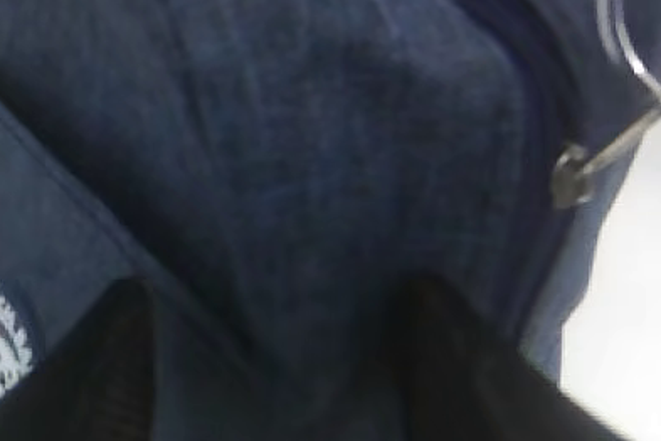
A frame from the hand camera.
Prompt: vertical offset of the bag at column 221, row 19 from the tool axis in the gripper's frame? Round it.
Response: up 0.05 m

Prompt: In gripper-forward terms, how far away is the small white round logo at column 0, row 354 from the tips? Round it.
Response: 0.05 m

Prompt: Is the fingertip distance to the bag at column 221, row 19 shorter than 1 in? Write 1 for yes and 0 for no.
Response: 0

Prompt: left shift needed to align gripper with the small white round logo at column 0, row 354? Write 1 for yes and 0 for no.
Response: 1

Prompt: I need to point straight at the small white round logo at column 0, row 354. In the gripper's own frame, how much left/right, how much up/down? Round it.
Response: left 0.06 m and down 0.04 m

